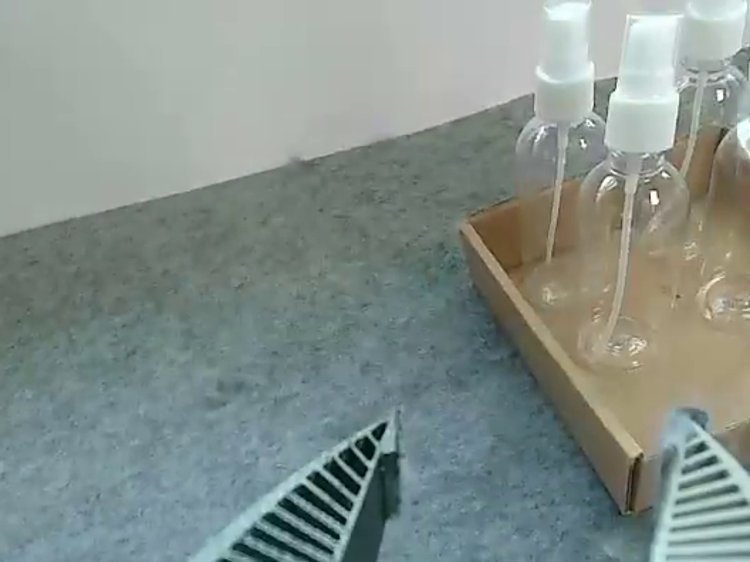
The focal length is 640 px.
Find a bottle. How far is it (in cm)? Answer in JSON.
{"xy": [635, 202], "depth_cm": 23.1}
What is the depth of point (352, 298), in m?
0.353
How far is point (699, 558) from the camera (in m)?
0.087
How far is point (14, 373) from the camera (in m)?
0.361
